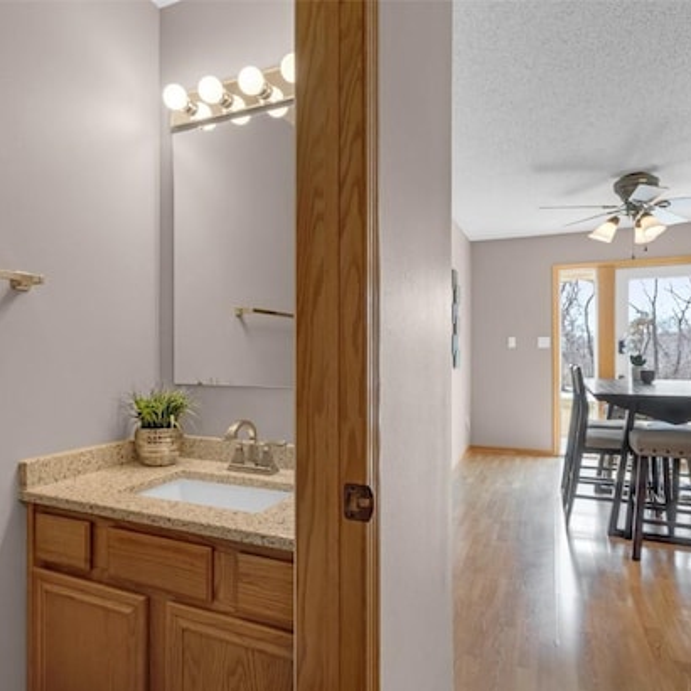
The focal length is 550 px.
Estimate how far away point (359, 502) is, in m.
0.848
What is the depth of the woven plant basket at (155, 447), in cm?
180.3
